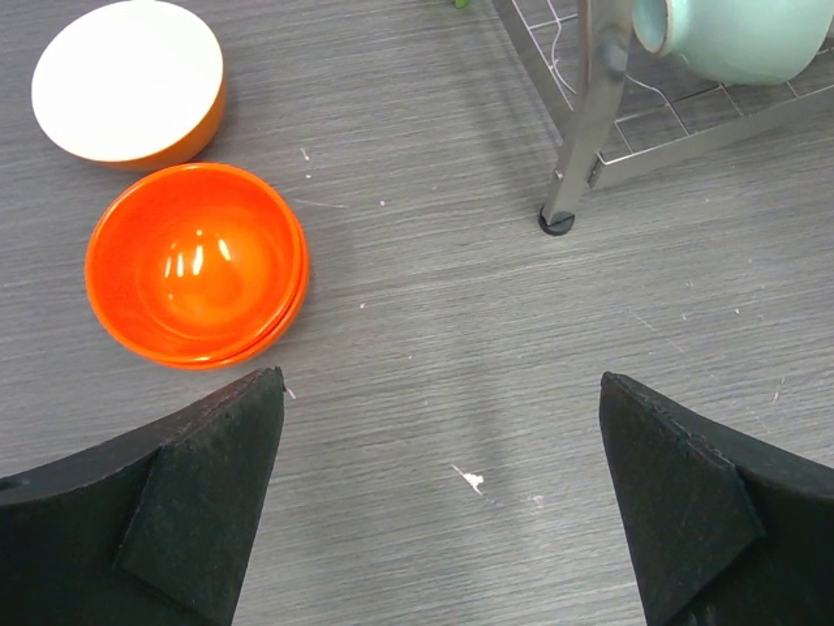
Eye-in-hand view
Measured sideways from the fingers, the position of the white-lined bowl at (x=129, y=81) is 19.9 centimetres to the left.
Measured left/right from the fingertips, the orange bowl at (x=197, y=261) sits 14.1 centimetres to the left.
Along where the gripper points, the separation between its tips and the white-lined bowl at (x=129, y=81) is 25.6 centimetres.
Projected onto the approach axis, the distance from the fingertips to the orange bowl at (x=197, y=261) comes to 14.7 centimetres.
